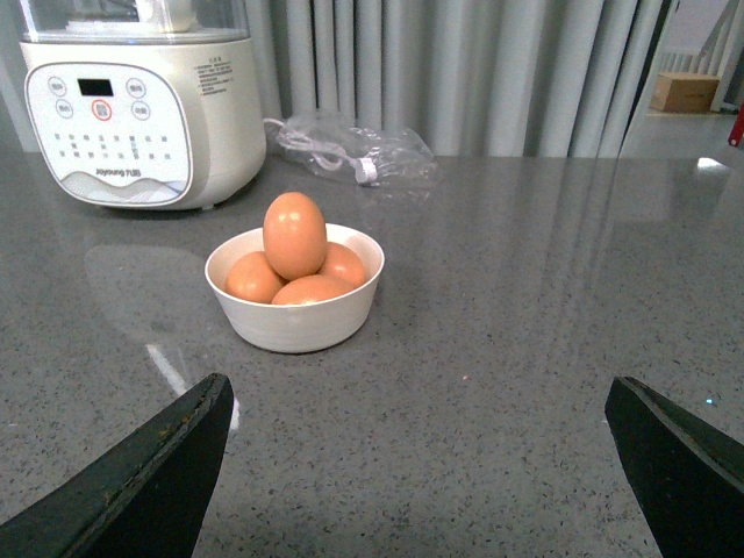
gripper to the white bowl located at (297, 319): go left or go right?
Left.

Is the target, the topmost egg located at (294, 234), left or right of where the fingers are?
Left.

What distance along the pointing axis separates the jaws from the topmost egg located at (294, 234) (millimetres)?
195 mm.

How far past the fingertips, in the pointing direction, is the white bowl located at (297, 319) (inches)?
5.8 in.

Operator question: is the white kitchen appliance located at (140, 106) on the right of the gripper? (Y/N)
N.

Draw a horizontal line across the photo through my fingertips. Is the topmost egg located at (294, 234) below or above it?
Above.

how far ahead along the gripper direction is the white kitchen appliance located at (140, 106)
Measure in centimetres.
36.0 cm.

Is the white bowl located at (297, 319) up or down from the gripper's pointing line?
Down.

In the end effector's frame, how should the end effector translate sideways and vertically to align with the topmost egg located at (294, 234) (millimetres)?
Left by 58 mm, down by 50 mm.

